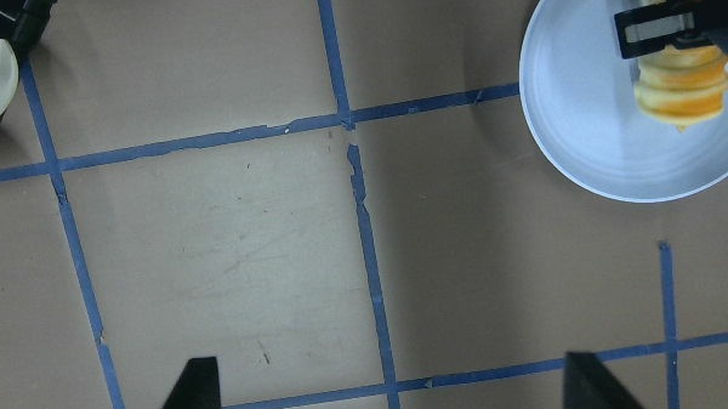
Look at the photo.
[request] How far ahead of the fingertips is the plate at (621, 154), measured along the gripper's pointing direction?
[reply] 11.3 inches
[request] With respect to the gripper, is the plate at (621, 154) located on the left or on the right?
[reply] right
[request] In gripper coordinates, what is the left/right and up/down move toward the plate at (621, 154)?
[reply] right: 8.0 inches and up: 1.3 inches
